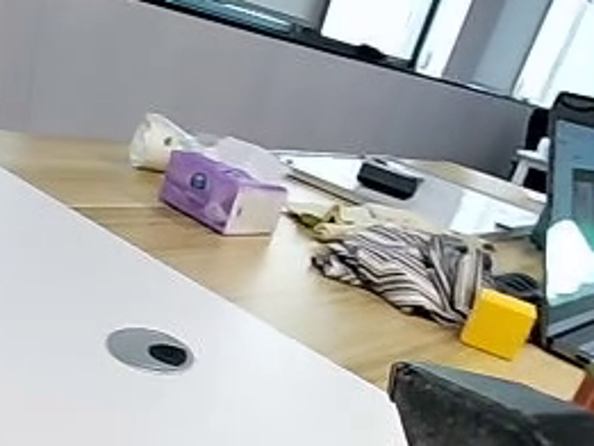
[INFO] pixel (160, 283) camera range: 58.5 centimeters
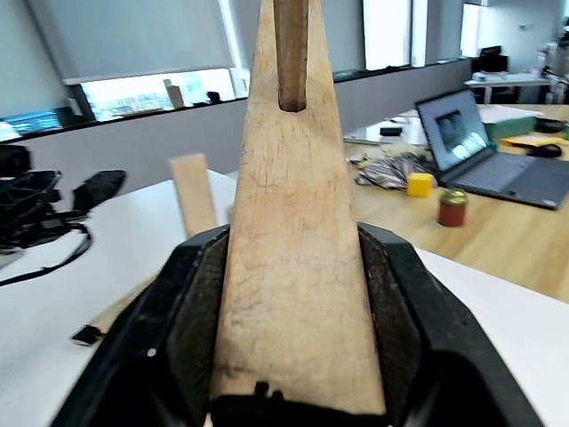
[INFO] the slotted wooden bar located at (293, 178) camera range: 9.7 centimeters
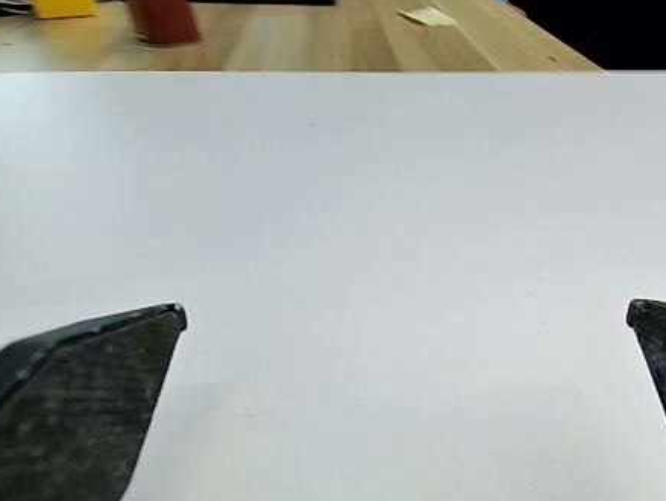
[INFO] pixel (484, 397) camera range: 12.2 centimeters
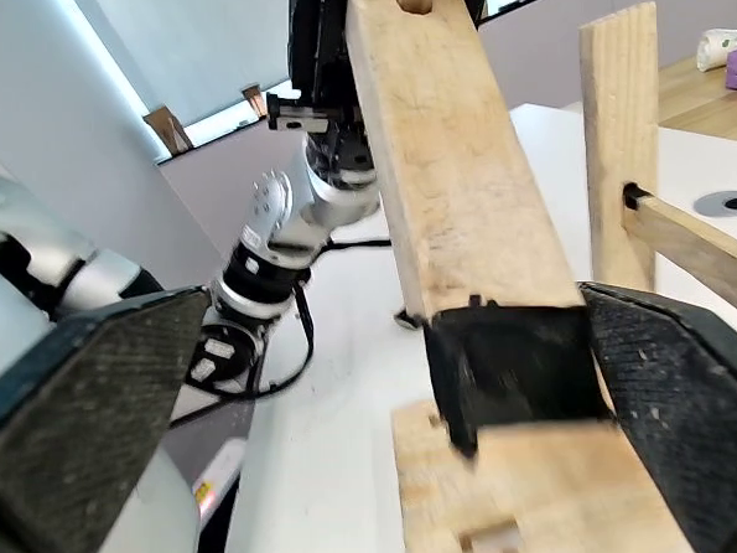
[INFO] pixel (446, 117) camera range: 10.1 centimeters
